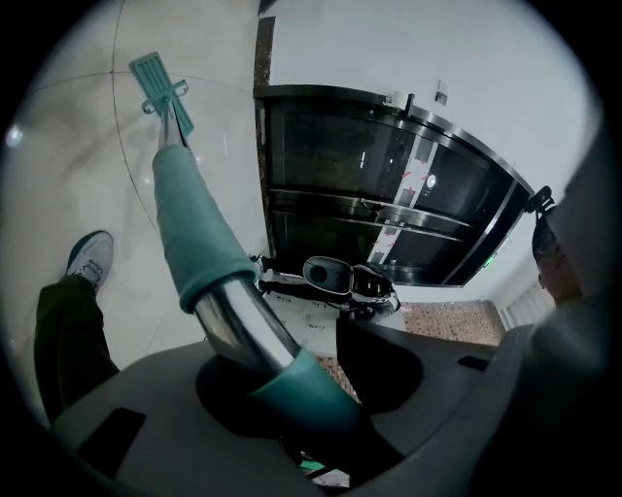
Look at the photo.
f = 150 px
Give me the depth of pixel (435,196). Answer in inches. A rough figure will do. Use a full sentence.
Relative to the camera, pixel (435,196) sits at a depth of 44 in.
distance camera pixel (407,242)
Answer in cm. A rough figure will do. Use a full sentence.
From the lens, pixel (407,242) is about 148 cm away.
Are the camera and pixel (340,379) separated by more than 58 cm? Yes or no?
Yes.
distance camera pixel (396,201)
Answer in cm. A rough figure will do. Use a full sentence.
The range from the camera to pixel (396,201) is 120 cm.
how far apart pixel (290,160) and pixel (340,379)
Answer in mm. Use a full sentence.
A straight line from pixel (290,160) to pixel (340,379) would be 2199 mm long.
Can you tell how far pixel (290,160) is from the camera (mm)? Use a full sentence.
The estimated depth of pixel (290,160) from the camera is 1079 mm.
